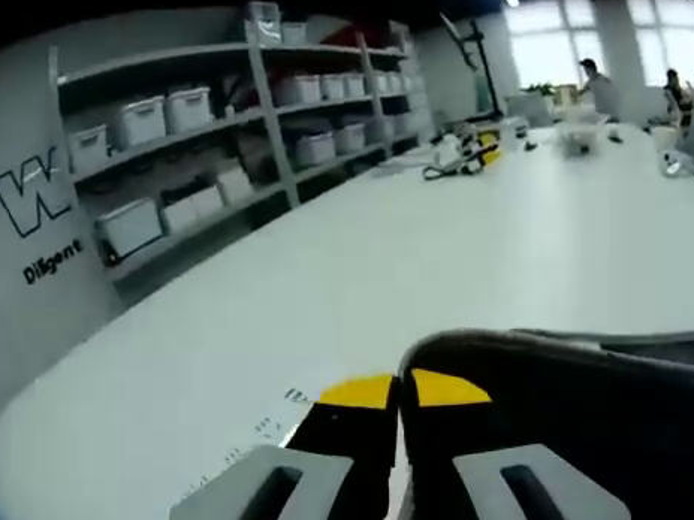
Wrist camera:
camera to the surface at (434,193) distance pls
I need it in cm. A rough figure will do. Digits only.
72
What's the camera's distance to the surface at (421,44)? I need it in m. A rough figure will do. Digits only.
4.60
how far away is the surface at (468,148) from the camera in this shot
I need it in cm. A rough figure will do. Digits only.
104
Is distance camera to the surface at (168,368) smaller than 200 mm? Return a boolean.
false
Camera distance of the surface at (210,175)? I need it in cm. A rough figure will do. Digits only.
242
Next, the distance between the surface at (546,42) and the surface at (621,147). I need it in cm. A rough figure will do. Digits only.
512
